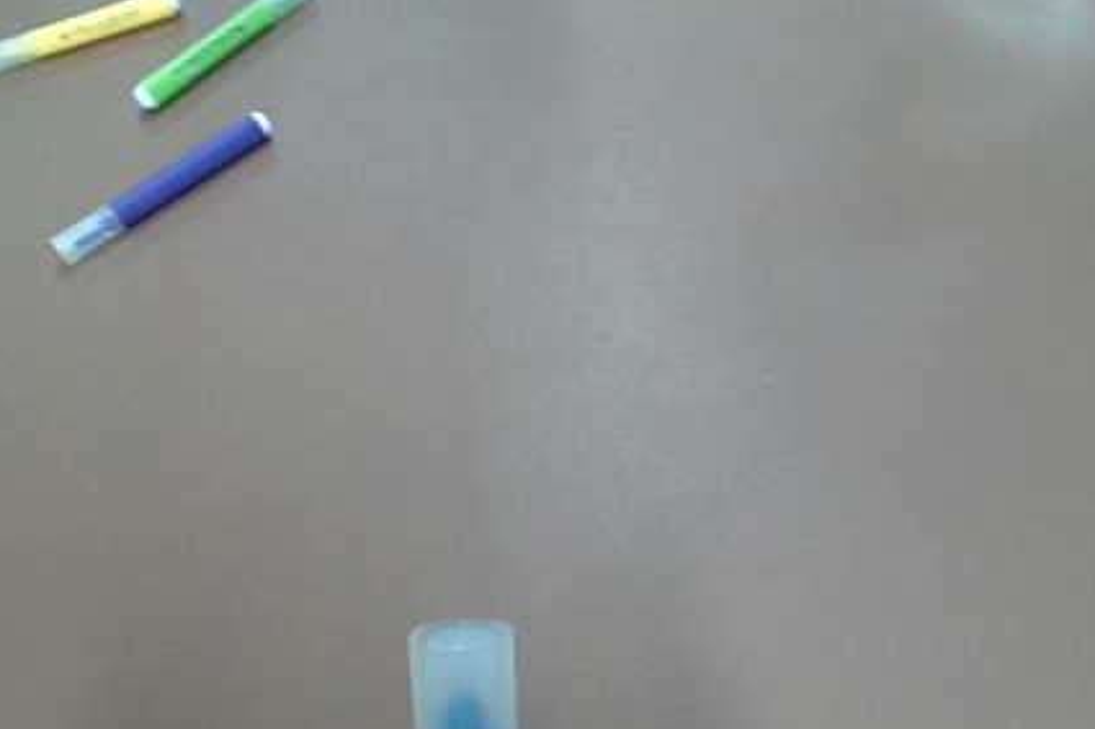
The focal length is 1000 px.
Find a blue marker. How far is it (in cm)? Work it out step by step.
Pixel: (248, 135)
Edge pixels: (59, 252), (266, 121)
Size in the image = √((266 - 59)² + (252 - 121)²) = 245 px
True size ≈ 12.9 cm
Distance from the camera = focal length × true size / size in the image = 1000 × 12.9 / 245 = 52.7 cm
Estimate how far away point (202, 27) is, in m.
0.62
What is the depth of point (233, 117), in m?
0.57
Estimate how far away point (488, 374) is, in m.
0.43
